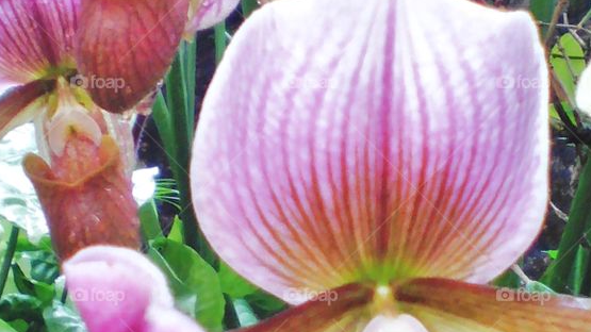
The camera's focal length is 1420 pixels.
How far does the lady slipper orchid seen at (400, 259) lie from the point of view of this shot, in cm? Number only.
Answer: 25.0
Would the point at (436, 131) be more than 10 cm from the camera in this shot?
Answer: Yes
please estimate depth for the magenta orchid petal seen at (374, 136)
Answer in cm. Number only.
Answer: 23.2
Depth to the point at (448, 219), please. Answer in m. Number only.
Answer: 0.241
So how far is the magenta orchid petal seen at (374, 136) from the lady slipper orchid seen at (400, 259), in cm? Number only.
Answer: 2.8
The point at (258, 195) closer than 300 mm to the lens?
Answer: Yes
